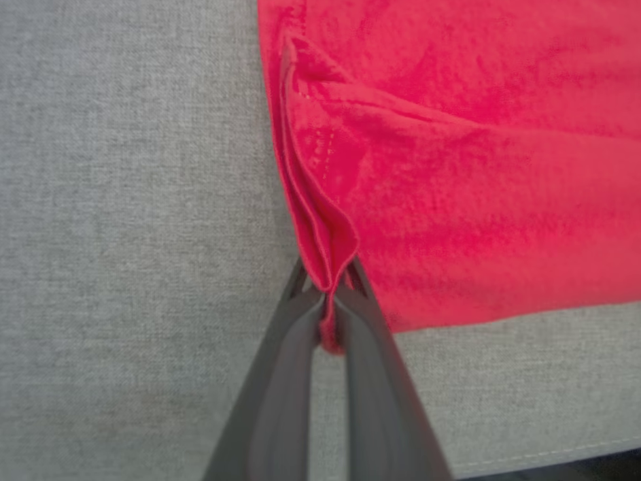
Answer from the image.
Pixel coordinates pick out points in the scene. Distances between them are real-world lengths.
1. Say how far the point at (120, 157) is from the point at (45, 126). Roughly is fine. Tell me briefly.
Just about 3 cm.
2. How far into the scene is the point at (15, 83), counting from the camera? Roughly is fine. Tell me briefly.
Close to 11 cm.
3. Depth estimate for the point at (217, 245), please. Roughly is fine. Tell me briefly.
Roughly 11 cm.
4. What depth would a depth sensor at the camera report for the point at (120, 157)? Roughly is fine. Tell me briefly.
11 cm from the camera.
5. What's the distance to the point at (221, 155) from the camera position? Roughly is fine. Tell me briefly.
11 cm or so.
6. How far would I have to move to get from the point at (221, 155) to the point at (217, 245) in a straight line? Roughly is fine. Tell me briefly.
Straight line: 3 cm.
